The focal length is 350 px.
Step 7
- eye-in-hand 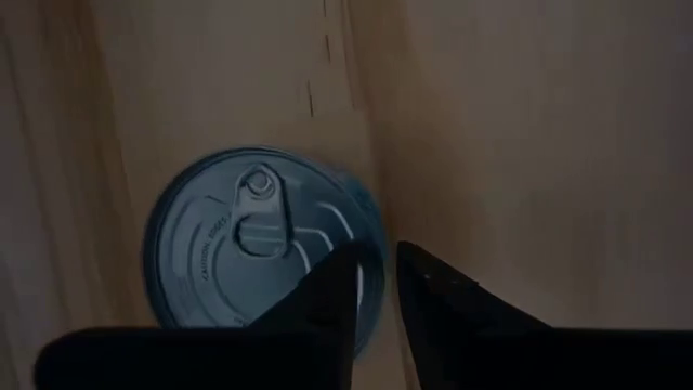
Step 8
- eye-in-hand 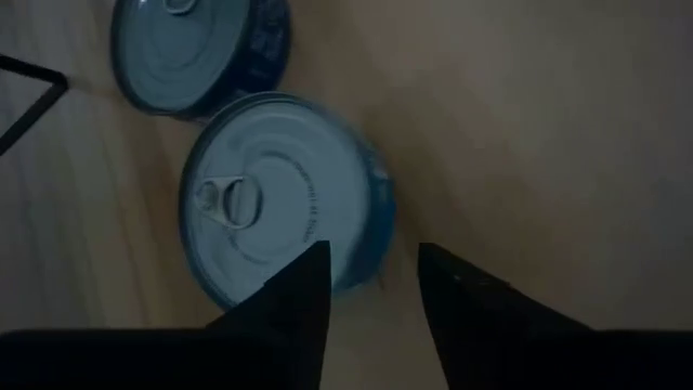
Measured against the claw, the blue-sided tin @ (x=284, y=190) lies left.
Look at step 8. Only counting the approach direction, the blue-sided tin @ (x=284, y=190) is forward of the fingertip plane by 0.6 in.
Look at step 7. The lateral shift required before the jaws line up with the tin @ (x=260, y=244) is 1.5 in left.
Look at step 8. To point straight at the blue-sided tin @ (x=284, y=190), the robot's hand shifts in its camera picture up.
